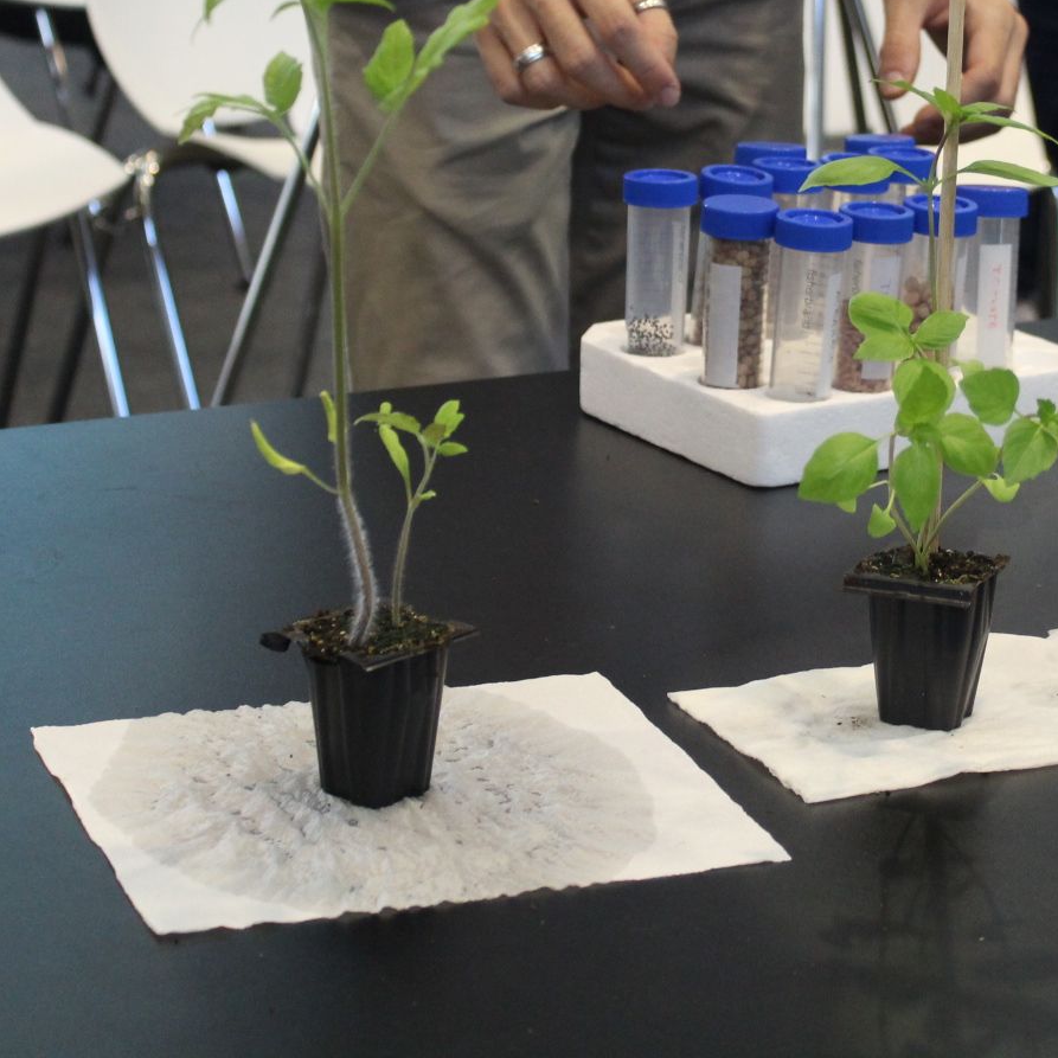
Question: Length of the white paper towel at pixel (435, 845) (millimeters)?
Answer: My estimate is 238 mm.

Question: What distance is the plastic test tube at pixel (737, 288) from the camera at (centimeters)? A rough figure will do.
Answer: Around 163 cm.

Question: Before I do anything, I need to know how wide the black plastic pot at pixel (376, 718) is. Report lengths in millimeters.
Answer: That'd be about 69 mm.

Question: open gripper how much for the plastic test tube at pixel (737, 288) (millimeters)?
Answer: My estimate is 30 mm.

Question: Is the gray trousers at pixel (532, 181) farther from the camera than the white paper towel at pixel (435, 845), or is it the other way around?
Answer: The gray trousers.

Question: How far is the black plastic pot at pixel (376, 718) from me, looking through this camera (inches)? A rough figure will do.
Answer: Roughly 49 in.

